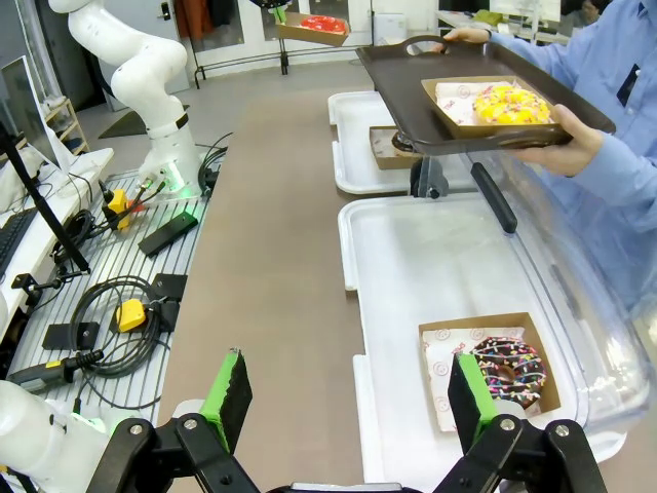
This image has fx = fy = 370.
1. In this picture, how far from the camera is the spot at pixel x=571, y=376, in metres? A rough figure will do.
I'd estimate 0.37m.
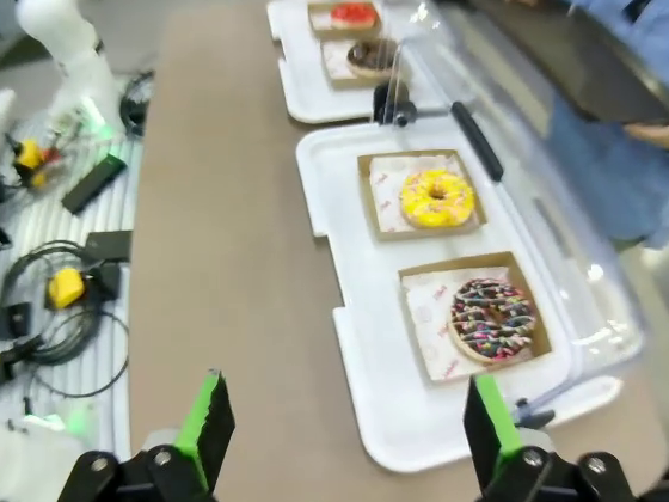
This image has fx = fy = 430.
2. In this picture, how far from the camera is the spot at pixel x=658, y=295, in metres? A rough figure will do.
I'd estimate 1.54m.
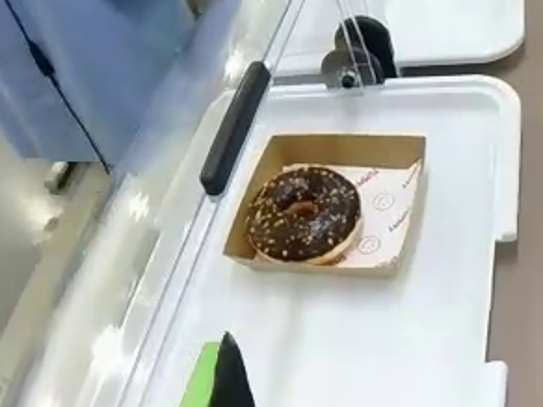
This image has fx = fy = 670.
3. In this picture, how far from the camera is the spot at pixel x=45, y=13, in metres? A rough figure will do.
I'd estimate 0.73m.
